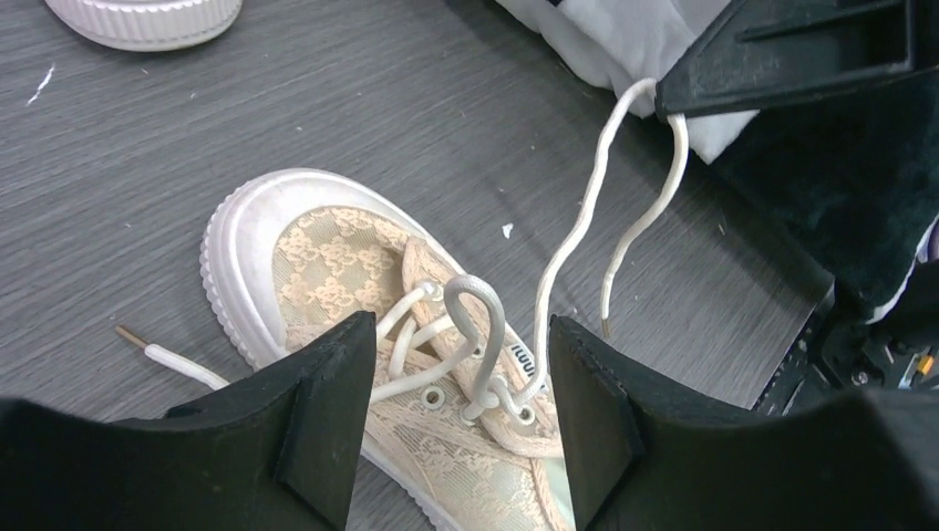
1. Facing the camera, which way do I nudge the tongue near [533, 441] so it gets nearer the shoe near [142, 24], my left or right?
right
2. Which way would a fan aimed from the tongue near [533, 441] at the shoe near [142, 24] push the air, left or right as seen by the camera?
left
